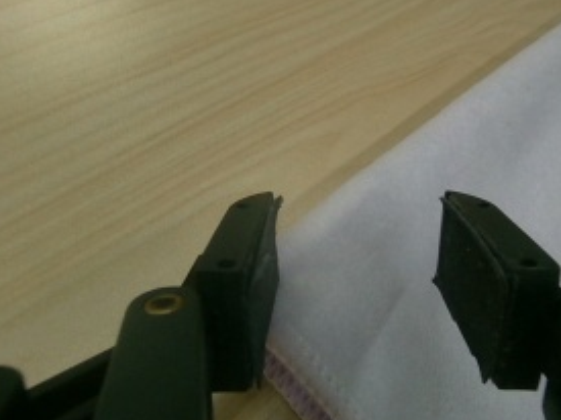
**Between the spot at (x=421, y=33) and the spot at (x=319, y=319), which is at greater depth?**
The spot at (x=421, y=33) is more distant.

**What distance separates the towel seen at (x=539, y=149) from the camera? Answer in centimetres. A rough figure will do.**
17 centimeters from the camera.

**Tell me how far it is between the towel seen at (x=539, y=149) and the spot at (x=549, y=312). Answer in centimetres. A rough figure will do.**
I get 13 centimeters.

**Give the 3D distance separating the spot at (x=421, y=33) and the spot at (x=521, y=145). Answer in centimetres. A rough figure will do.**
The distance is about 7 centimeters.

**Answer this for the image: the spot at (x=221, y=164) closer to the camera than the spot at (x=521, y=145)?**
yes

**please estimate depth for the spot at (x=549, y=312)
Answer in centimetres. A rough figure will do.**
Depth: 7 centimeters.

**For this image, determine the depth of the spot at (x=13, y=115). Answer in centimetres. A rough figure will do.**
Estimated at 14 centimeters.

